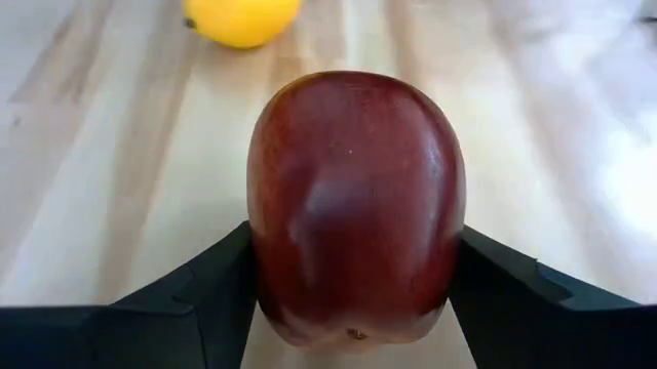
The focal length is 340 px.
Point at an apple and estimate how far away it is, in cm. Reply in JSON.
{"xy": [356, 178], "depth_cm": 7.2}
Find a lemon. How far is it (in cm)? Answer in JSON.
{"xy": [240, 24], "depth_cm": 17.1}
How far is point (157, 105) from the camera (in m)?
0.171
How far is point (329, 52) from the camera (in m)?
0.196
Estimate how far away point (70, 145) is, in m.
0.156
